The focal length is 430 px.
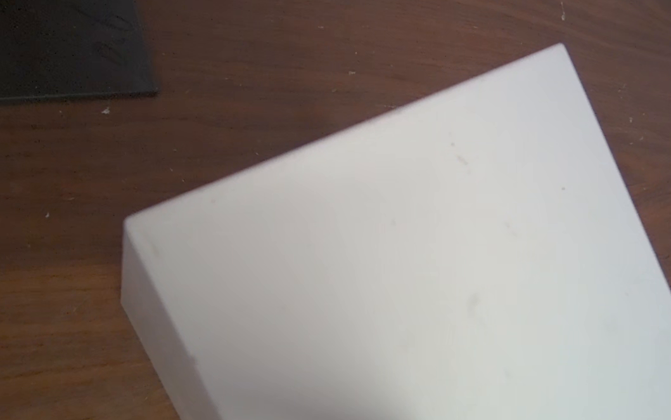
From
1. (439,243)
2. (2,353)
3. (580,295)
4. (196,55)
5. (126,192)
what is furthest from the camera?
(196,55)

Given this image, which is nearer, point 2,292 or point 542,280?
point 542,280

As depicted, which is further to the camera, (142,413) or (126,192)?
(126,192)

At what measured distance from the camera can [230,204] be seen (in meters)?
0.086

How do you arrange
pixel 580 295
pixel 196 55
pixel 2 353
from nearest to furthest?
pixel 580 295 < pixel 2 353 < pixel 196 55

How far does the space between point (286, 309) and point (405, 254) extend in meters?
0.033

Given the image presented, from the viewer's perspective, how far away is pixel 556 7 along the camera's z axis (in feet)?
1.436

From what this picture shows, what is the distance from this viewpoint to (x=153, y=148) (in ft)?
0.734

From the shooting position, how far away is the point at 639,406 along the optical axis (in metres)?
0.129

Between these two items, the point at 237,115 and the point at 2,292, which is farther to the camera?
the point at 237,115

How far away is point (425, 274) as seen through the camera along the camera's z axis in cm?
10.4

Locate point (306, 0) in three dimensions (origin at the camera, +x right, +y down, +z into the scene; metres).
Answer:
(-0.019, -0.129, 0.294)

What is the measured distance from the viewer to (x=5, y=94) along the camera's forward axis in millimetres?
197

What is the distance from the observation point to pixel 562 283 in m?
0.126

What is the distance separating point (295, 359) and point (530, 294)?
0.237ft

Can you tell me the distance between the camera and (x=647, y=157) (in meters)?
0.463

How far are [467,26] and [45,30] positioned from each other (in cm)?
30.2

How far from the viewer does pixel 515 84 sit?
137 mm

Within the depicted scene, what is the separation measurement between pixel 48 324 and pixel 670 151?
597 mm

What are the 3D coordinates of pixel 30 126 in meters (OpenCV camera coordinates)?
(-0.142, -0.035, 0.201)

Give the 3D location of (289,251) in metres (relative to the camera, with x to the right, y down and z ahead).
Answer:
(-0.010, 0.009, 0.089)

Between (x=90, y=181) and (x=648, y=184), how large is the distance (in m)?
0.511

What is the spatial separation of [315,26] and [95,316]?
0.211 metres
